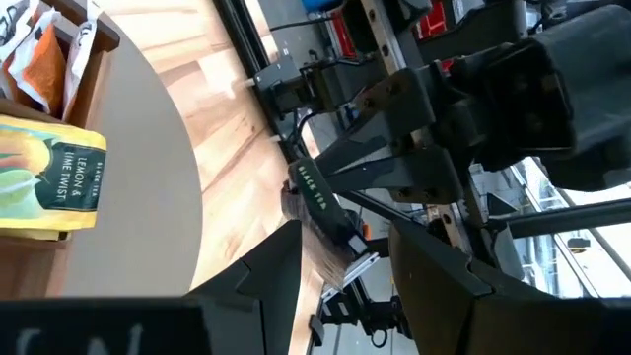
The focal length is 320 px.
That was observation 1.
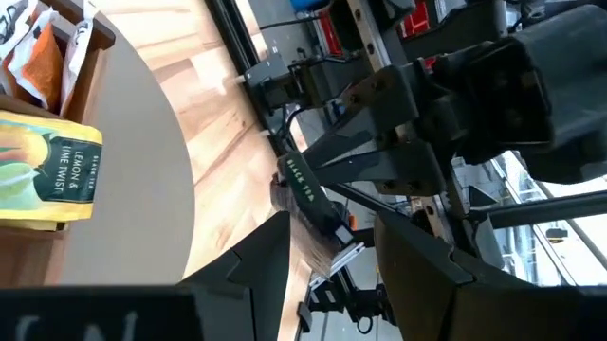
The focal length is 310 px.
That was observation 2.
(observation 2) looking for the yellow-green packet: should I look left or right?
left
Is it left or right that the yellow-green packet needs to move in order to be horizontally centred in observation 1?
right
